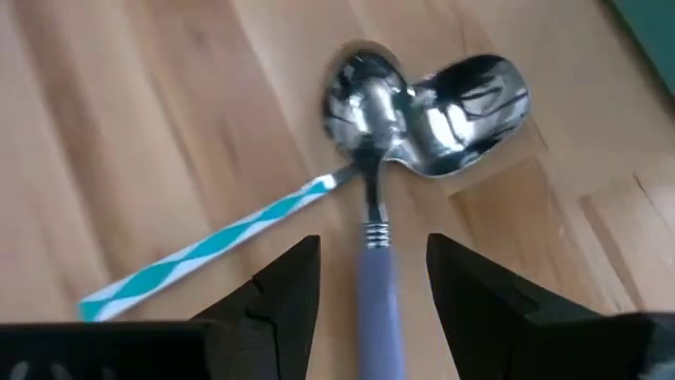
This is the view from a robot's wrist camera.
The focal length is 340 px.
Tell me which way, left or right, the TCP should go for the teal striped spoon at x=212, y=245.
left
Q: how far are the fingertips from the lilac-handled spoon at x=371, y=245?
roughly 1.6 centimetres
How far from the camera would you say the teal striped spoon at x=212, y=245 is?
roughly 12.2 centimetres
